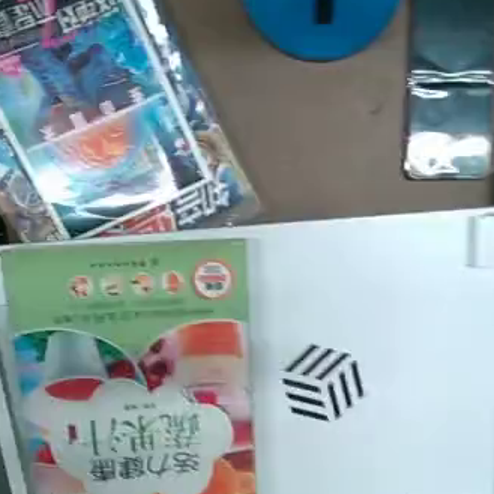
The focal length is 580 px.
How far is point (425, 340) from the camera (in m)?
0.45
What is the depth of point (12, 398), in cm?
45.5
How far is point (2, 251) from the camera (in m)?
0.42
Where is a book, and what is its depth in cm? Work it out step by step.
Position in the image: (126, 358)
Opposite edges: (13, 397), (250, 386)
Size in pixels = √((250 − 13)² + (397 − 386)²) = 237 px
Actual size ≈ 18.7 cm
Distance = focal length × actual size ÷ size in pixels = 580 × 18.7 ÷ 237 = 45.8 cm
